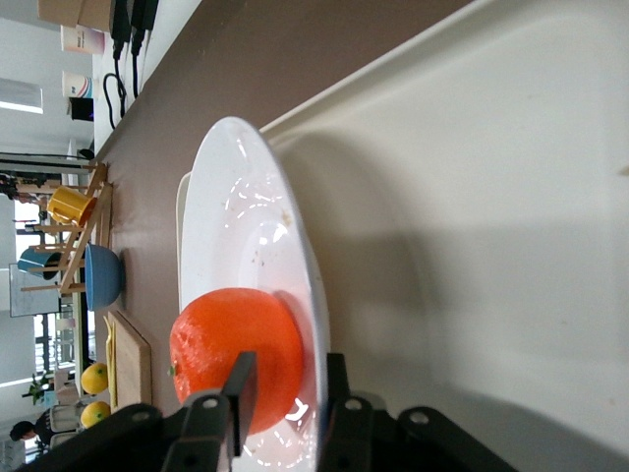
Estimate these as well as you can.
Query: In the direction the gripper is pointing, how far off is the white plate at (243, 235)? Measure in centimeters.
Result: 10.6 centimeters.
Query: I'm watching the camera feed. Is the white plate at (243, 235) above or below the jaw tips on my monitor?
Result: Above.
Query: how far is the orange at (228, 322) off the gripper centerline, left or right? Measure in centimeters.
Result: Left 3.1 centimeters.
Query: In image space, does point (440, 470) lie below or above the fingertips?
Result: Below.
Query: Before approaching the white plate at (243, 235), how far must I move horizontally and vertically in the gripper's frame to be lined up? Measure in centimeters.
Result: Left 3.9 centimeters, up 4.9 centimeters.
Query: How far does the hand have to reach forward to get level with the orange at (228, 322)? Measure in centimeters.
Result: 1.9 centimeters.
